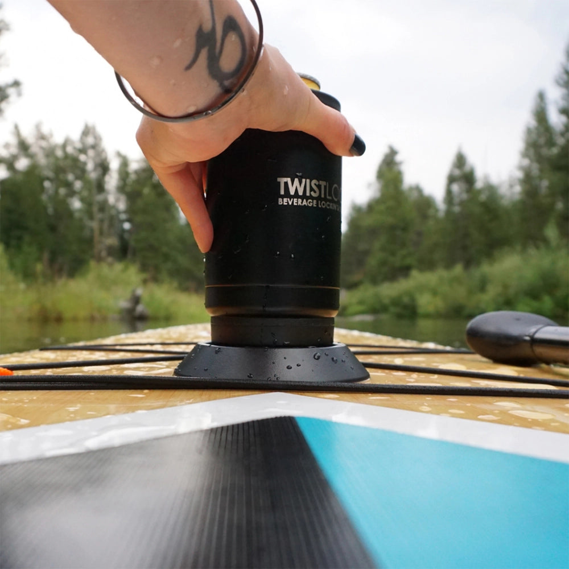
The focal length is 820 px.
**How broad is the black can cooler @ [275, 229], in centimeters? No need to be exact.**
about 7 centimeters

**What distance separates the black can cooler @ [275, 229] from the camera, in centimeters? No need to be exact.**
about 46 centimeters

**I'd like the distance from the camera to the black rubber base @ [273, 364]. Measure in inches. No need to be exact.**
about 18 inches

